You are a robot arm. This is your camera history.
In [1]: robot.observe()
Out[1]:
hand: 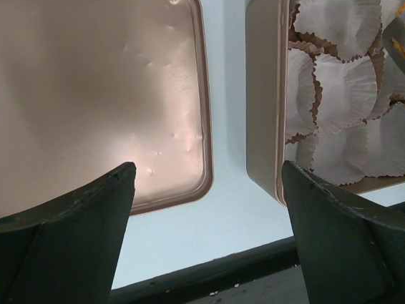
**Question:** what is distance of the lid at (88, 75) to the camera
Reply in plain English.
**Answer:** The camera sees the lid at (88, 75) at a depth of 8.2 in.

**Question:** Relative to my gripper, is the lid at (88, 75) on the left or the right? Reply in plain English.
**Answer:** With respect to the fingers, the lid at (88, 75) is located on the left.

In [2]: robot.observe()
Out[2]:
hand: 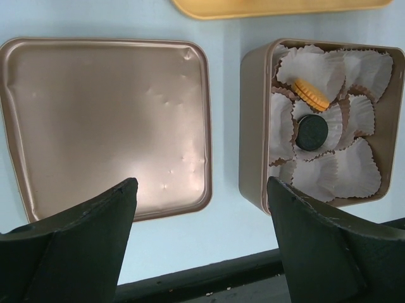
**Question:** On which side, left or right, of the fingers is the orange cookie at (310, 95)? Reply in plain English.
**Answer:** To bring the tool in line with the orange cookie at (310, 95), nudge it right.

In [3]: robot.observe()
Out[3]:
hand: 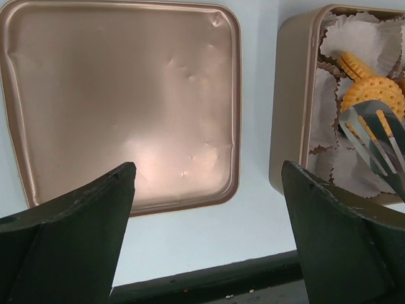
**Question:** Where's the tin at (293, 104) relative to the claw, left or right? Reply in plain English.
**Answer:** The side of the gripper that the tin at (293, 104) is on is the right.

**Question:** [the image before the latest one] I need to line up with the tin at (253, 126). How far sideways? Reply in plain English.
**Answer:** The lateral shift required before the jaws line up with the tin at (253, 126) is 2.1 in to the right.

